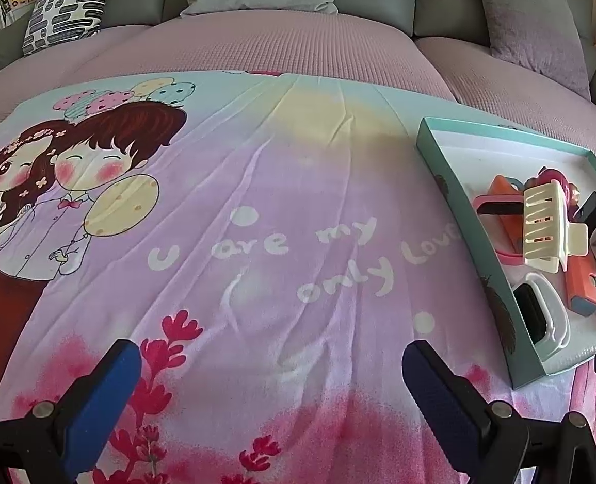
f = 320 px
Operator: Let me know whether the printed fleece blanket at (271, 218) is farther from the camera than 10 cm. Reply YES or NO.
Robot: YES
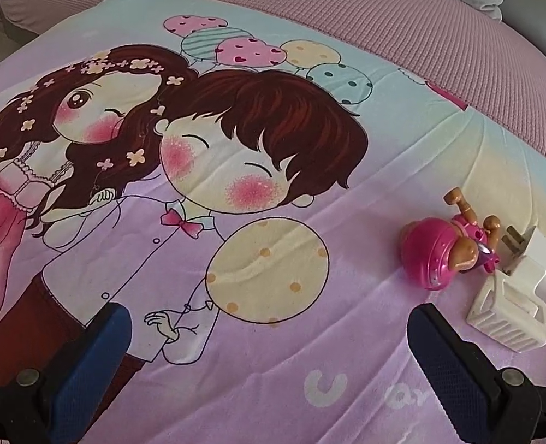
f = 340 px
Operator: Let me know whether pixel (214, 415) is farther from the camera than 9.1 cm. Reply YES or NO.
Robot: YES
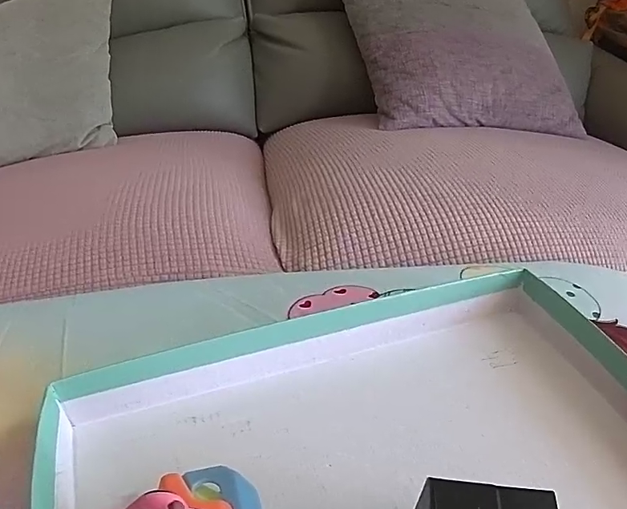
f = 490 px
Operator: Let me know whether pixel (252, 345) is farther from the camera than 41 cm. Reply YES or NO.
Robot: NO
